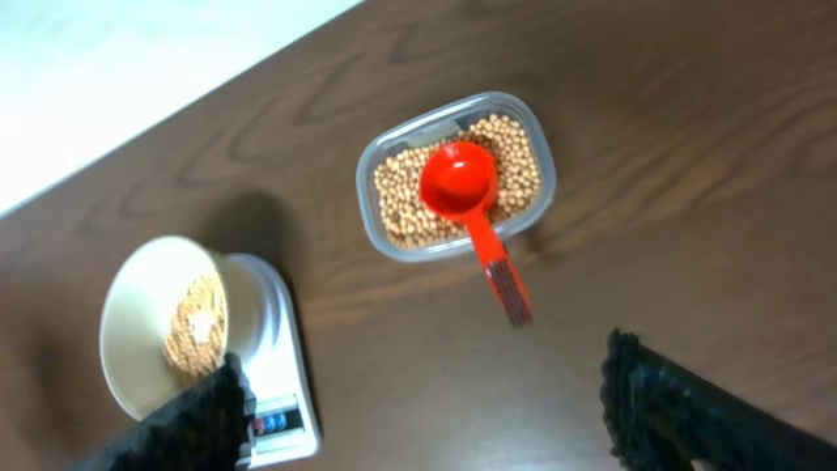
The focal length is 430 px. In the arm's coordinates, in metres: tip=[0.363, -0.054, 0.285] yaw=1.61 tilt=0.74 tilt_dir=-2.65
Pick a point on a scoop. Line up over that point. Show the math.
Scoop: at (458, 183)
Where the gripper would land: (542, 345)
Offset right in the picture ≈ -0.054 m
Offset up in the picture ≈ 0.131 m
Picture right, in the arm's axes = (cos(yaw), sin(yaw)) = (cos(1.61), sin(1.61)) = (-0.039, 0.999)
Picture up, in the arm's axes = (-sin(yaw), cos(yaw)) = (-0.999, -0.039)
Move = offset right × picture right + offset up × picture up = -0.054 × (-0.039, 0.999) + 0.131 × (-0.999, -0.039) = (-0.129, -0.059) m
New position = tip + move = (0.363, -0.054) + (-0.129, -0.059) = (0.234, -0.113) m
Length of the move = √((-0.129)² + (-0.059)²) = 0.142 m
Lined up to begin with (within 0.02 m)? 0.142 ≥ 0.02, so no
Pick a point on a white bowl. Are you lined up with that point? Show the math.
White bowl: at (170, 262)
Where the gripper would land: (542, 345)
Offset right in the picture ≈ -0.358 m
Offset up in the picture ≈ 0.077 m
Picture right, in the arm's axes = (cos(yaw), sin(yaw)) = (cos(1.61), sin(1.61)) = (-0.039, 0.999)
Picture up, in the arm's axes = (-sin(yaw), cos(yaw)) = (-0.999, -0.039)
Move = offset right × picture right + offset up × picture up = -0.358 × (-0.039, 0.999) + 0.077 × (-0.999, -0.039) = (-0.063, -0.361) m
New position = tip + move = (0.363, -0.054) + (-0.063, -0.361) = (0.300, -0.415) m
Length of the move = √((-0.063)² + (-0.361)²) = 0.366 m
Lined up (within 0.02 m)? 0.366 ≥ 0.02, so no
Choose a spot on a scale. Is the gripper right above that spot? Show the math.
Scale: at (283, 431)
Where the gripper would land: (542, 345)
Offset right in the picture ≈ -0.256 m
Offset up in the picture ≈ -0.090 m
Picture right, in the arm's axes = (cos(yaw), sin(yaw)) = (cos(1.61), sin(1.61)) = (-0.039, 0.999)
Picture up, in the arm's axes = (-sin(yaw), cos(yaw)) = (-0.999, -0.039)
Move = offset right × picture right + offset up × picture up = -0.256 × (-0.039, 0.999) + (-0.090) × (-0.999, -0.039) = (0.100, -0.252) m
New position = tip + move = (0.363, -0.054) + (0.100, -0.252) = (0.463, -0.306) m
Length of the move = √(0.100² + (-0.252)²) = 0.271 m
Lined up (within 0.02 m)? 0.271 ≥ 0.02, so no
